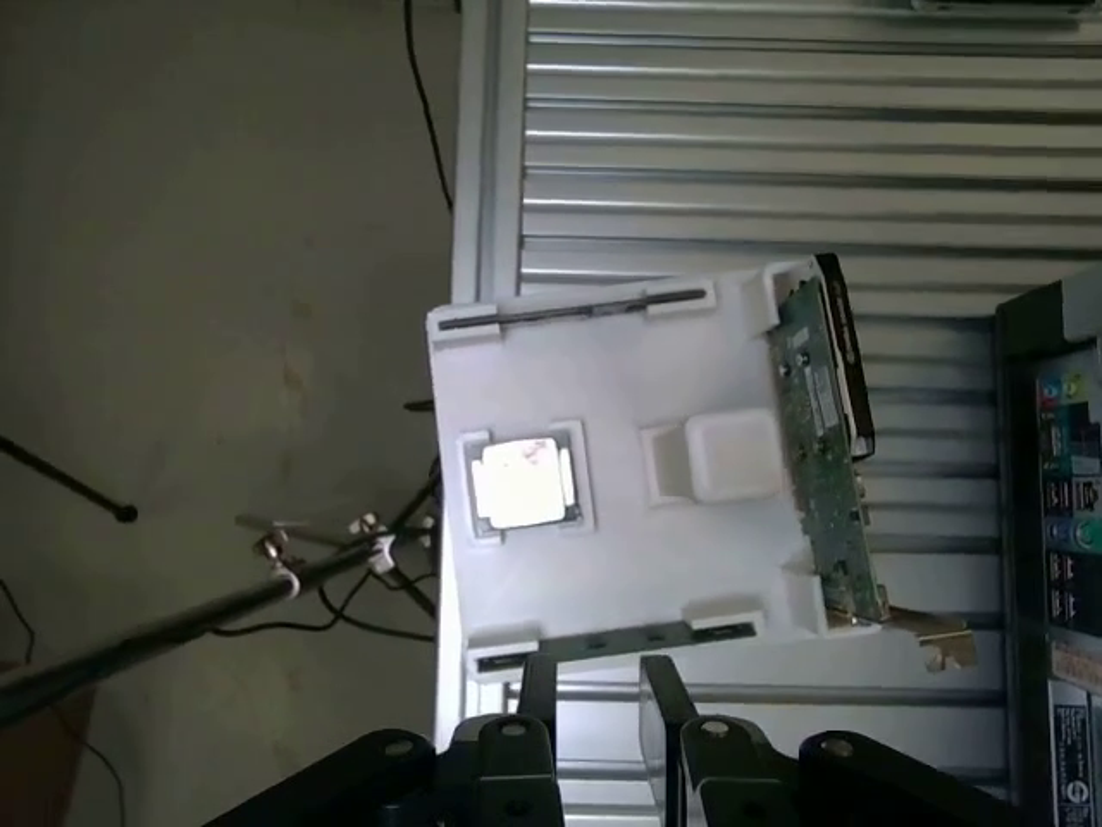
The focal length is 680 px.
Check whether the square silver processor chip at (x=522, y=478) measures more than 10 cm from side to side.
nope

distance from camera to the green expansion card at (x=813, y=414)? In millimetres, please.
Estimated at 308 mm.

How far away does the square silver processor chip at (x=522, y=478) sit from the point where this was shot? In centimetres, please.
About 34.0 cm.

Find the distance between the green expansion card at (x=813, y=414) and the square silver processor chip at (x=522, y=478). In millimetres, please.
Looks like 141 mm.

